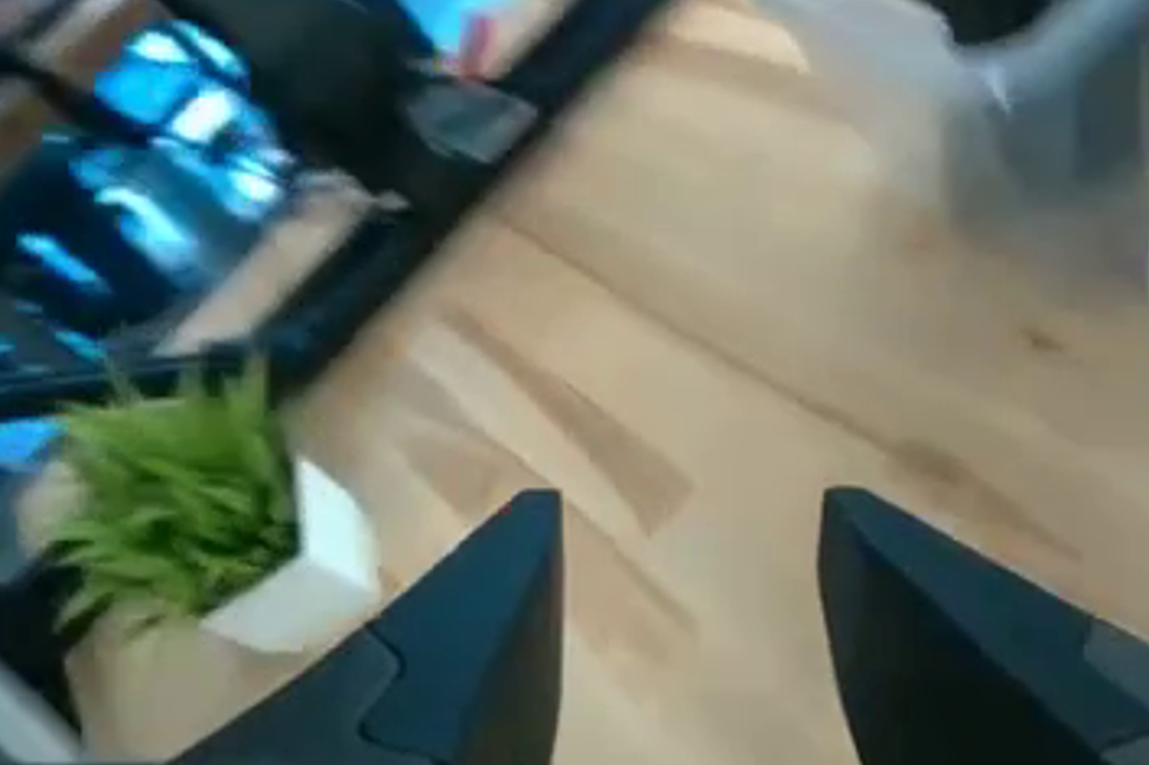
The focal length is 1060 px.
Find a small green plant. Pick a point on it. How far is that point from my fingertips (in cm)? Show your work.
Where the fingertips would meet: at (715, 552), depth ≈ 10.9 cm
Small green plant: at (177, 535), depth ≈ 44.8 cm
Ahead = object depth - fingertip depth = 44.8 - 10.9 = 33.9 cm
Right of the fingertips ≈ -19.6 cm
Down from the fingertips ≈ 5.1 cm
Straight-line distance = √(ahead² + right² + down²) = √(33.9² + (-19.6)² + 5.1²) = 39.5 cm
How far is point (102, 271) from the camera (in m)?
2.309
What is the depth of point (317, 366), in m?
0.675
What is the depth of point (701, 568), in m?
0.450
